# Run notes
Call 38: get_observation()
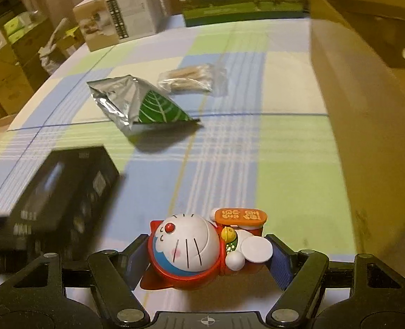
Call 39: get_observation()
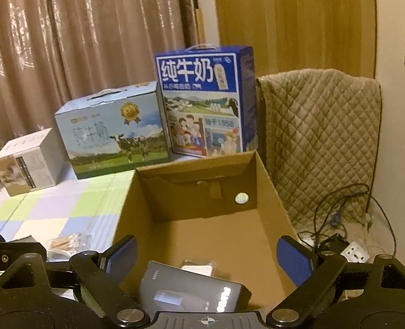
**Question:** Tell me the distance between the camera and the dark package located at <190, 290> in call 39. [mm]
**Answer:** 279 mm

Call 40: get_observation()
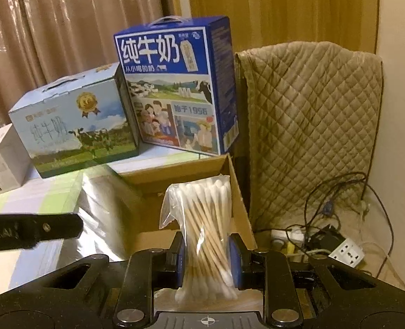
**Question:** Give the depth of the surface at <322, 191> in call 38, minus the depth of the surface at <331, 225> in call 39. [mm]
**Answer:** -591 mm

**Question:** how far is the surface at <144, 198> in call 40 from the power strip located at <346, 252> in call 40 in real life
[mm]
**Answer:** 518 mm

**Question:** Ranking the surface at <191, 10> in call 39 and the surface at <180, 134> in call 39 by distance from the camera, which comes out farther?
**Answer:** the surface at <191, 10> in call 39

